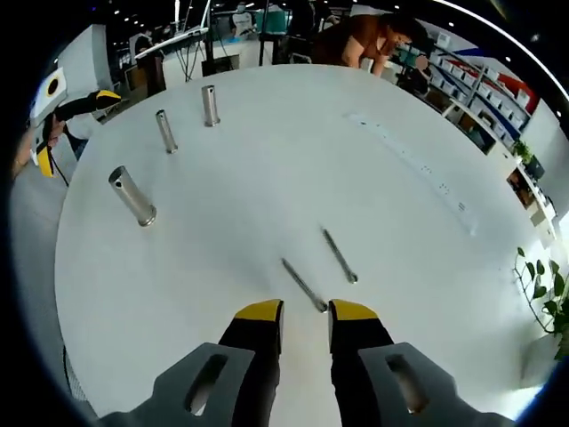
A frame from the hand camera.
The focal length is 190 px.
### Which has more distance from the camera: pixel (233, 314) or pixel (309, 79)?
Farther: pixel (309, 79)

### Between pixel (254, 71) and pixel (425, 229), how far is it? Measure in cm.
Estimated: 59.6 cm.

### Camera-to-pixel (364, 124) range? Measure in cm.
Somewhere near 29.3 cm.

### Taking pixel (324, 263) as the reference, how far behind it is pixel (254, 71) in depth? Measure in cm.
About 29.2 cm further away.

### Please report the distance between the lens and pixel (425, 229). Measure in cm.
I'd estimate 17.9 cm.

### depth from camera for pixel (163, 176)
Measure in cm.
Roughly 17.9 cm from the viewpoint.

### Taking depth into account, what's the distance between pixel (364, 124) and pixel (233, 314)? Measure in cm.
I get 33.8 cm.

